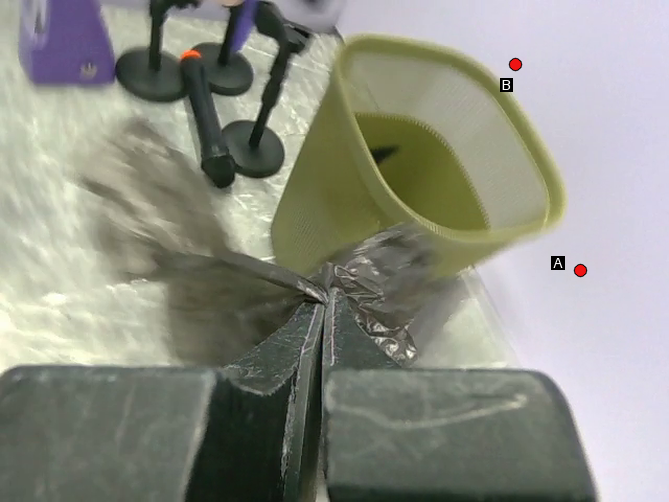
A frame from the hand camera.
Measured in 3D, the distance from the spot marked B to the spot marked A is 12.5 inches.
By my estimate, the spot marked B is 24.0 inches from the camera.
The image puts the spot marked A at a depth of 23.1 inches.
